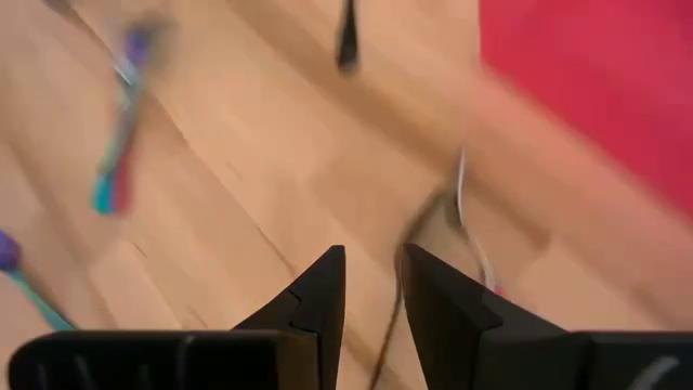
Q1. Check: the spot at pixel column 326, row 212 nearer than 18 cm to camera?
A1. No

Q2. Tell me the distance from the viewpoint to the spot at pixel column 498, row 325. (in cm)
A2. Close to 6.0 cm.

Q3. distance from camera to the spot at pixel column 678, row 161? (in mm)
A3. Somewhere near 216 mm.

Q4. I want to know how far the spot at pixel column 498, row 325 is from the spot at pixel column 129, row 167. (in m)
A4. The distance is about 0.330 m.

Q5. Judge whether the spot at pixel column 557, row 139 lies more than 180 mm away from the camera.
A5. Yes

